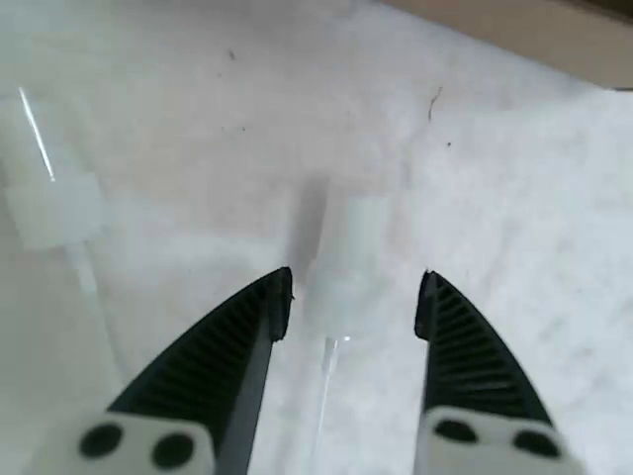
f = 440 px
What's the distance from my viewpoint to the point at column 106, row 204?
135 millimeters

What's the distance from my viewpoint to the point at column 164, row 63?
123 millimeters

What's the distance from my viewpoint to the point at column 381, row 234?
136 millimeters

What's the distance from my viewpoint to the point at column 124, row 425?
75 millimeters

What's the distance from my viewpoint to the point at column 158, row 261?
140 millimeters

